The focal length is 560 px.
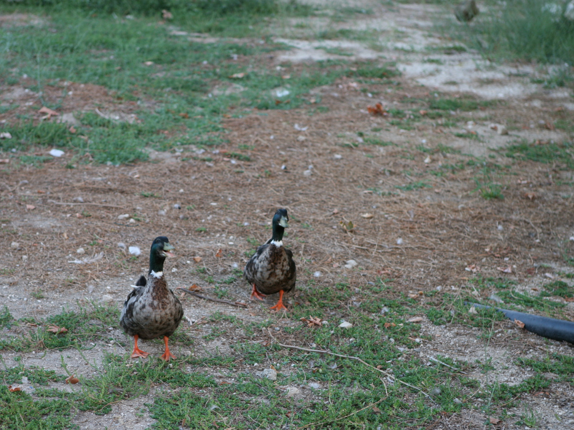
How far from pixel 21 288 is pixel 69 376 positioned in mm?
1240

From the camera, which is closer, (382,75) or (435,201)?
(435,201)

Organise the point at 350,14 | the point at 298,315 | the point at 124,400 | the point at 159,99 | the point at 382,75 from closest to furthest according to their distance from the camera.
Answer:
the point at 124,400 < the point at 298,315 < the point at 159,99 < the point at 382,75 < the point at 350,14

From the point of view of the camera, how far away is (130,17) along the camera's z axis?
12008 millimetres

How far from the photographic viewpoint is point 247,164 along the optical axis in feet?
22.8

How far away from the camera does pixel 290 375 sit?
380 cm

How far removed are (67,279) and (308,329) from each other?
205 cm

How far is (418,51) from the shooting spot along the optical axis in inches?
463

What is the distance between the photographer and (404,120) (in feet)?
28.2

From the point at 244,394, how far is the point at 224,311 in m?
1.00

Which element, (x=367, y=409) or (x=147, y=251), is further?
(x=147, y=251)

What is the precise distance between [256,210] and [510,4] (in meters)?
11.4

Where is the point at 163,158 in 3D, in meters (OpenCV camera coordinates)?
(-1.54, -0.70, 6.85)

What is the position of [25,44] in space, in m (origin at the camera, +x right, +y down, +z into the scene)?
(-4.59, -3.00, 9.49)

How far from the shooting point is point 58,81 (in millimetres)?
8439

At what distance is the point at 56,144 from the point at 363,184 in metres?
3.86

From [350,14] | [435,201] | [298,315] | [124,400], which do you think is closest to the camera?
[124,400]

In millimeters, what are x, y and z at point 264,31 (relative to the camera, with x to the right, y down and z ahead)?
(-487, -4011, 12094)

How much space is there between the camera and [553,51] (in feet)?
36.4

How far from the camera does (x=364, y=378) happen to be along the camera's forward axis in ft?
12.5

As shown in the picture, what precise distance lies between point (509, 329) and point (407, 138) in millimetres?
4117

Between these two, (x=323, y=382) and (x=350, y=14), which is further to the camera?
(x=350, y=14)

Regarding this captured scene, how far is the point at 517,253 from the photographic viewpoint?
5.60 metres
